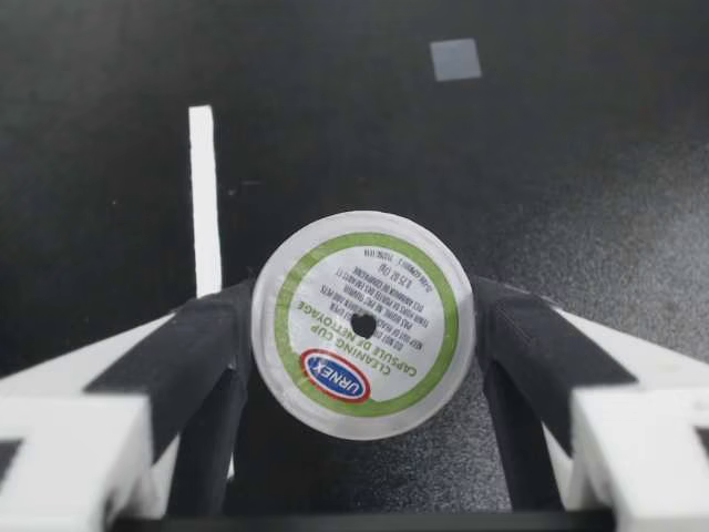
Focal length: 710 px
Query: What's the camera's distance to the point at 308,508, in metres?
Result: 0.232 metres
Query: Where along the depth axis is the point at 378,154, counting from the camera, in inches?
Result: 10.7 inches
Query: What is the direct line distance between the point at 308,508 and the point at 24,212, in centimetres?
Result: 15.1 centimetres
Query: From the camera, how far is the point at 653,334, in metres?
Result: 0.252 metres
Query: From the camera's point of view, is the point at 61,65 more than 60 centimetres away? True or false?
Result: False
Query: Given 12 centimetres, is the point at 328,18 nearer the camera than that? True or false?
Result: False
